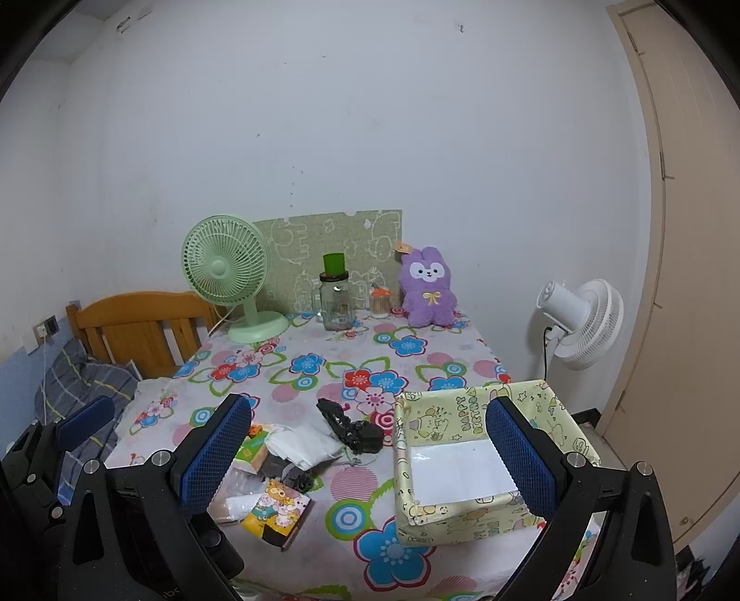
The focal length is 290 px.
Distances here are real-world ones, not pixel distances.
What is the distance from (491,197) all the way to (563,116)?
1.444 ft

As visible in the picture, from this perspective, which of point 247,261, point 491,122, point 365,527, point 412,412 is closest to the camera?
point 365,527

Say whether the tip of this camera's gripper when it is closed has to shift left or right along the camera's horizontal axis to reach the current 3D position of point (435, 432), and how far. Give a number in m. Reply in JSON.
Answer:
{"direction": "right", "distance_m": 0.083}

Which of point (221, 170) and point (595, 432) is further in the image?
point (595, 432)

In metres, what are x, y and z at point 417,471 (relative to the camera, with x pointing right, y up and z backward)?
(0.060, -0.188, -0.308)

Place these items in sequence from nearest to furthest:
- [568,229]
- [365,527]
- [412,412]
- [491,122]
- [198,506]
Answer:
1. [198,506]
2. [365,527]
3. [412,412]
4. [491,122]
5. [568,229]

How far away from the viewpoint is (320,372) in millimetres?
544

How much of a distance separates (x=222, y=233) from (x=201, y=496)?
1.913 ft

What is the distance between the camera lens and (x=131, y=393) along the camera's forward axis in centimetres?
73.5

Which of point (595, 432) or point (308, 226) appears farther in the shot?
point (595, 432)

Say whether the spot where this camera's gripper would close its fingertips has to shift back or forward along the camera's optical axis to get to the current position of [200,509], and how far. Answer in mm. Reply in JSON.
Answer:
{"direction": "back", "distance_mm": 65}

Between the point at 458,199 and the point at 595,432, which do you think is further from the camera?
the point at 595,432

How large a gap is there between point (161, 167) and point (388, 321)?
0.878 metres

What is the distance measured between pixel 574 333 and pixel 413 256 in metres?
0.529

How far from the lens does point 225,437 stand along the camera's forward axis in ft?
0.284

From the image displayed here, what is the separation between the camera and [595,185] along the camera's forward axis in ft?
2.209

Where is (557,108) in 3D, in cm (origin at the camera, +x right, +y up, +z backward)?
(61.8, 67.9, -58.1)

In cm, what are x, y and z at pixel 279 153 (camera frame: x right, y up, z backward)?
(-24.3, 45.2, -66.5)

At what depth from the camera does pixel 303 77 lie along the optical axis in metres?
0.574

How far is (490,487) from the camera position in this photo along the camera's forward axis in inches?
10.62

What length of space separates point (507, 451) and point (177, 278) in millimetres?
990

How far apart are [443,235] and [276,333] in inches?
20.82

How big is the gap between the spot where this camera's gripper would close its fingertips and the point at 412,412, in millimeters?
211

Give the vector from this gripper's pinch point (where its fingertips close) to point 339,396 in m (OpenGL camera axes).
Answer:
(-0.050, -0.099, -0.343)

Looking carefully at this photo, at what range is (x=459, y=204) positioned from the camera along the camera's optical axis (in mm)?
728

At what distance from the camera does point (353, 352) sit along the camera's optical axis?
2.009 feet

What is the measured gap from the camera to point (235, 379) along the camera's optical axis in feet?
1.733
